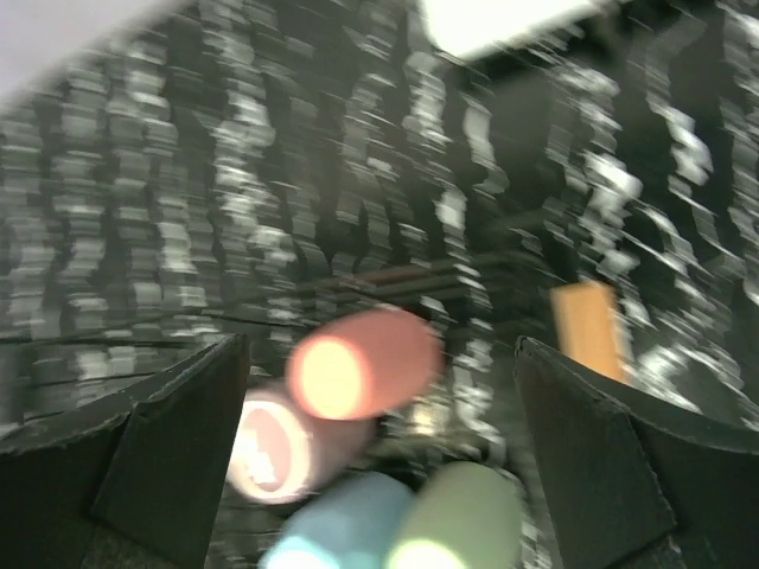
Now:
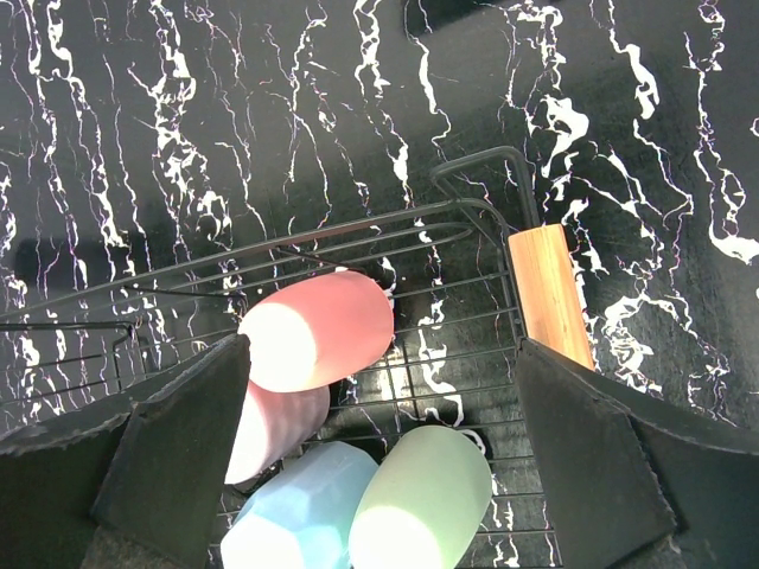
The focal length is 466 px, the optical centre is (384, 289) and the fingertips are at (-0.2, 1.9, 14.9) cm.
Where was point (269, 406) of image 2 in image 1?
[318, 433]
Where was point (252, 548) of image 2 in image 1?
[292, 568]
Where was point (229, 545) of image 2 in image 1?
[269, 564]
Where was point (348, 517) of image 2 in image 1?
[383, 545]
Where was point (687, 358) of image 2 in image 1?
[732, 416]
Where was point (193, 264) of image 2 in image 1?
[259, 296]
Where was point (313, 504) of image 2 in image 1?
[351, 530]
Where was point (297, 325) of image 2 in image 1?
[344, 356]
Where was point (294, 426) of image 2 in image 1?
[340, 454]
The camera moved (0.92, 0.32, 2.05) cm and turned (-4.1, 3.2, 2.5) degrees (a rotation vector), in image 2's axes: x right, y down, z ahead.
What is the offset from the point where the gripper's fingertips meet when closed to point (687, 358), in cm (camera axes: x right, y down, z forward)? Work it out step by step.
In image 1: (732, 416)
Lens distortion: small
Without the rotation = (732, 416) rotated by (4.1, -3.2, -2.5) degrees = (692, 363)
Shift in x = 692 - 687 = 5 px, too small to triangulate
Estimated depth ~ 30.9 cm
Right of the camera ~ 20.4 cm
Down from the camera ~ 4.6 cm
Offset = (right, down, depth) - fingertips = (20.4, 4.6, 30.9) - (-0.2, 1.9, 14.9) = (20.6, 2.7, 16.0) cm
Would closing now pinch that exact spot? no
